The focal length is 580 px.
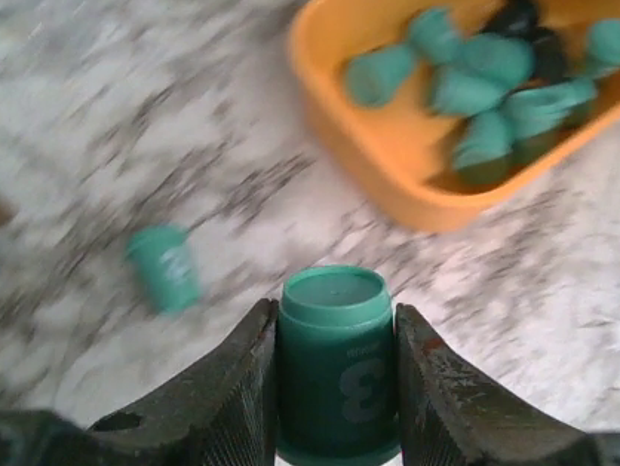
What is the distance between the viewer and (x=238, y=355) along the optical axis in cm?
10.6

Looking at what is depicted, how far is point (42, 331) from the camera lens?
316 mm

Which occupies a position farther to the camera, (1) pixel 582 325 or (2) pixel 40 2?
(2) pixel 40 2

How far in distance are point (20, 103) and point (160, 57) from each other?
0.304 feet

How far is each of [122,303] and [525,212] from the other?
0.252 metres

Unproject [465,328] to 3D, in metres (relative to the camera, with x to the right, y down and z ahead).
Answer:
(0.090, 0.056, 0.332)

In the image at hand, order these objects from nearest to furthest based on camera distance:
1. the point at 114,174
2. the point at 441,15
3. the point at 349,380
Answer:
the point at 349,380 → the point at 114,174 → the point at 441,15

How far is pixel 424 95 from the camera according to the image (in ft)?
1.306

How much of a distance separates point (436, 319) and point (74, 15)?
1.040ft

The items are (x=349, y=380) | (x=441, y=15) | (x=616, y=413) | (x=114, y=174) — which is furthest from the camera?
(x=441, y=15)

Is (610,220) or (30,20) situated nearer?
(610,220)

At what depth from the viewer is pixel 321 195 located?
364 millimetres

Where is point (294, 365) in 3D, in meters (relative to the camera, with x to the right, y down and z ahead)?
(-0.003, 0.030, 0.133)

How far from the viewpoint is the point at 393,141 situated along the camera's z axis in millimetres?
380

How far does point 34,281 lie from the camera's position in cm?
32.8

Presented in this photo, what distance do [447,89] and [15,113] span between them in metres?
0.271

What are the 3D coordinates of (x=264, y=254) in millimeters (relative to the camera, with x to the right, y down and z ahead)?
(-26, 13, 344)

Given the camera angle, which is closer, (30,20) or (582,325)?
(582,325)

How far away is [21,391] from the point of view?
0.302 meters

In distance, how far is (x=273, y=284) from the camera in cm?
33.6

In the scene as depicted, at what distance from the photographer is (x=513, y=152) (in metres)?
0.356

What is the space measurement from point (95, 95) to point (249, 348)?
1.052 feet

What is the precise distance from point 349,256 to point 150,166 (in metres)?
0.134
